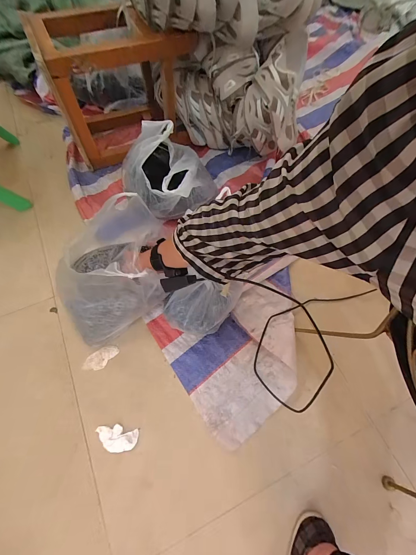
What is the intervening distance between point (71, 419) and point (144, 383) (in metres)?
0.241

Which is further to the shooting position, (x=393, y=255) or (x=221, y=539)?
(x=221, y=539)

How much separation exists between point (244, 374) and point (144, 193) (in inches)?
20.34

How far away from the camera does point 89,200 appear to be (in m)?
0.797

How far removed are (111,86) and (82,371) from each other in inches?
35.67

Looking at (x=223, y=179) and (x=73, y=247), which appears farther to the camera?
(x=223, y=179)

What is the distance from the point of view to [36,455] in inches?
23.47

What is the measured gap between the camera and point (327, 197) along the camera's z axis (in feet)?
0.618

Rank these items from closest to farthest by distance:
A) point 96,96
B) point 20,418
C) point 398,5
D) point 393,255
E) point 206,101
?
point 393,255
point 20,418
point 206,101
point 96,96
point 398,5

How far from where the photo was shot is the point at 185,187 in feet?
1.825

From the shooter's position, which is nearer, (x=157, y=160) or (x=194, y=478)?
(x=194, y=478)

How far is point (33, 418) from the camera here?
2.046 ft

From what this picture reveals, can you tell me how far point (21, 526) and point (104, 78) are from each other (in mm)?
1195

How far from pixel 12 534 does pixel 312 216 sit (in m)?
0.814

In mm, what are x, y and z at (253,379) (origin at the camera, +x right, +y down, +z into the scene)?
(110, 247, 596)

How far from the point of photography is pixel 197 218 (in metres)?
0.352

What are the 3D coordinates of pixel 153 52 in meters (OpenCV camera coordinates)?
(-0.135, -0.557, 0.611)

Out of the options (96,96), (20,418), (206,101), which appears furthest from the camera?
(96,96)

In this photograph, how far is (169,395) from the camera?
0.579 m

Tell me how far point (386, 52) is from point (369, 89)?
0.93 inches

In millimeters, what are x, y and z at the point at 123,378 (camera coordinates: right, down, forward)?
(-201, 241, 590)

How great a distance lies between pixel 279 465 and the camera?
20.82 inches

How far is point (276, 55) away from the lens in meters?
0.626
